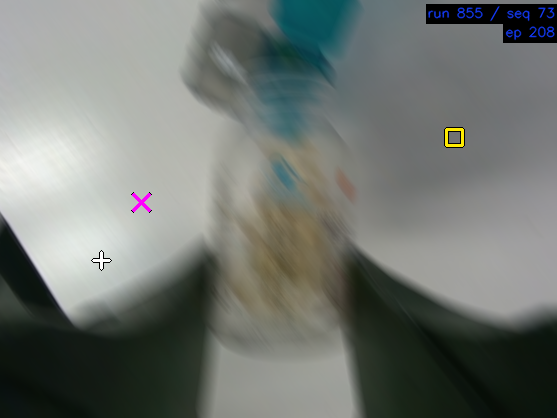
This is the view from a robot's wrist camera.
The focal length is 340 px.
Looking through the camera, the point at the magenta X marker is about 20.9 centimetres away.
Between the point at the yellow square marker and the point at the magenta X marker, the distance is 17.9 centimetres.
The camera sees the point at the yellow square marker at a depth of 16.6 centimetres.
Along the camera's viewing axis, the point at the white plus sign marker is 23.2 centimetres out.
